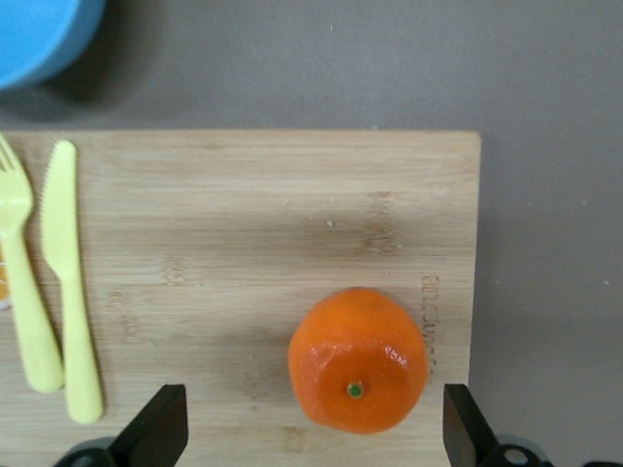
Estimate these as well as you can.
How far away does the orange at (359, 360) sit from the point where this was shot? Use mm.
207 mm
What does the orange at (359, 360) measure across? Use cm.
7.2 cm
